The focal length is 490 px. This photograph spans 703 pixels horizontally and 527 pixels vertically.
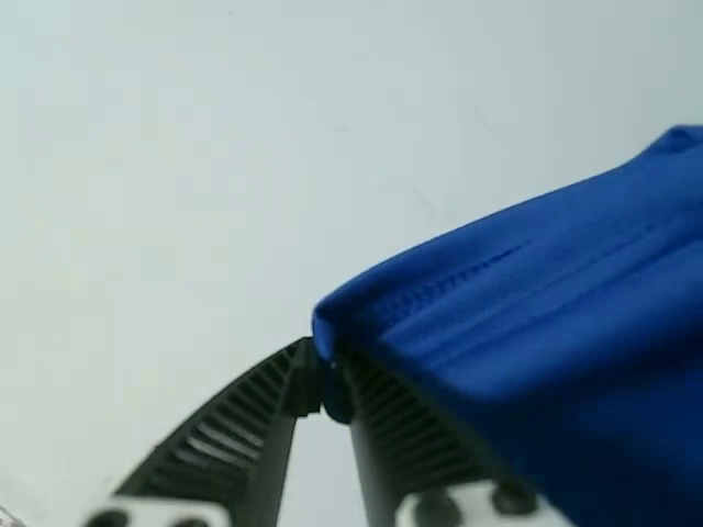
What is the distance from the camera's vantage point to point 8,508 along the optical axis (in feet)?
1.02

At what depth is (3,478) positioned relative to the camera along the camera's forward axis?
309 millimetres
